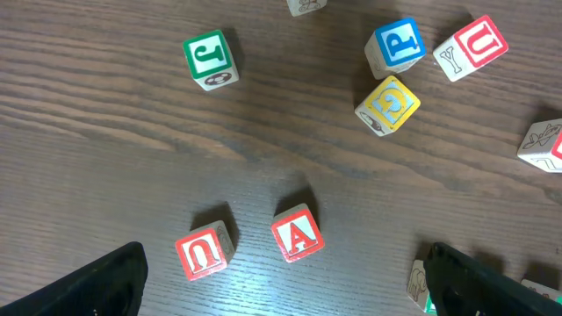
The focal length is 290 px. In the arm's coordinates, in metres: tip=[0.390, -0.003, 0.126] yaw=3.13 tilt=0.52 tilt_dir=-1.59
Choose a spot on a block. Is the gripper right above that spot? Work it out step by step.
Block: pixel (295, 234)
Going straight down, the gripper lands at: (281, 215)
Offset right in the image ≈ 0.010 m
Offset up in the image ≈ -0.013 m
Image right, in the arm's axes = (cos(yaw), sin(yaw)) = (cos(3.13), sin(3.13)) = (-1.000, 0.012)
Image up, in the arm's axes = (-sin(yaw), cos(yaw)) = (-0.012, -1.000)
Move = offset right × image right + offset up × image up = 0.010 × (-1.000, 0.012) + (-0.013) × (-0.012, -1.000) = (-0.010, 0.013) m
Goal = tip + move = (0.390, -0.003) + (-0.010, 0.013) = (0.380, 0.010) m
Distance to move = √((-0.010)² + 0.013²) = 0.016 m
Lined up (within 0.02 m)? 0.016 < 0.02, so yes
